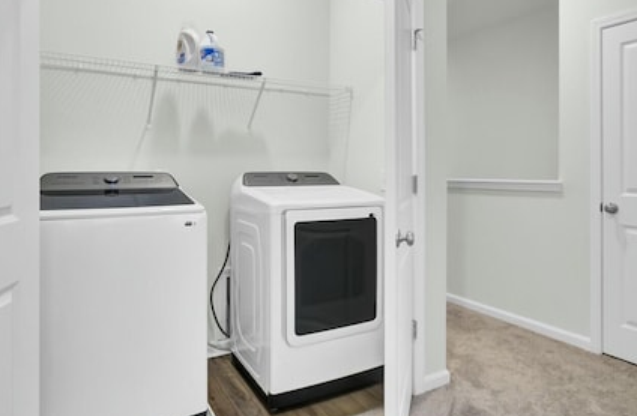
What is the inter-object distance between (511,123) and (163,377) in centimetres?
399

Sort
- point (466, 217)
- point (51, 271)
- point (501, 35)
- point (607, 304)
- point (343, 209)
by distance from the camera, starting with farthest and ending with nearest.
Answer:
1. point (501, 35)
2. point (466, 217)
3. point (607, 304)
4. point (343, 209)
5. point (51, 271)

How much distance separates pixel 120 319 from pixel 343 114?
1951 millimetres

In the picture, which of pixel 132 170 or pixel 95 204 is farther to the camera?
pixel 132 170

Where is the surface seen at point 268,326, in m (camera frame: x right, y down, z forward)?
(-0.22, 0.54, 2.08)

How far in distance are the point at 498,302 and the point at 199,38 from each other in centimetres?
281

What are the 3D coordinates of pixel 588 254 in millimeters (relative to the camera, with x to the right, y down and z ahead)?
(1692, 288, 2621)

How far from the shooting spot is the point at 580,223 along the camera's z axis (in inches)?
105

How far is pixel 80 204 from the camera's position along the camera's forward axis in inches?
68.8

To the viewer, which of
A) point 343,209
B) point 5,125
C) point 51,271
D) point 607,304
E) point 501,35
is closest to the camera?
point 5,125

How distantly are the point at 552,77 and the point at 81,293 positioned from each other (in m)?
4.14

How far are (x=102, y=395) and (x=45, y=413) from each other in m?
0.17

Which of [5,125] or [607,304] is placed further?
[607,304]

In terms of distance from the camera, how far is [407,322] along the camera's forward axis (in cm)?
182

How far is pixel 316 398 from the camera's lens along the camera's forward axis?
2.20 m

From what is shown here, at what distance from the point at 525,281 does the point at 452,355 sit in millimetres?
855

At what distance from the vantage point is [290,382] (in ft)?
6.89

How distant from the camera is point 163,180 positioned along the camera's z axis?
7.61ft

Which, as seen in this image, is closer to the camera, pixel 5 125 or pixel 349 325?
pixel 5 125

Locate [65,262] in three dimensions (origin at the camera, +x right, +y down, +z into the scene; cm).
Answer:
(-89, 18, 162)

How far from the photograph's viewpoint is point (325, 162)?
3.17 meters

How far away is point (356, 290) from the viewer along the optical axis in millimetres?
2230

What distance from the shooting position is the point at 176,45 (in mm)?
2614
